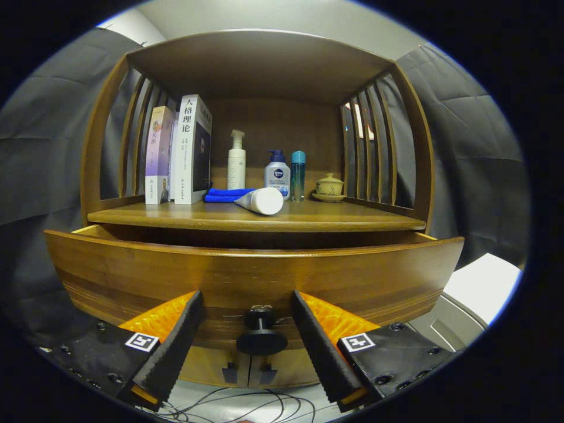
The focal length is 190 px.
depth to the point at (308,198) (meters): 0.563
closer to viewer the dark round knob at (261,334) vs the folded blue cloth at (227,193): dark round knob
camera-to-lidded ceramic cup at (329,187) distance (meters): 0.471
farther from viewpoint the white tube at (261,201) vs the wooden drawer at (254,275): white tube
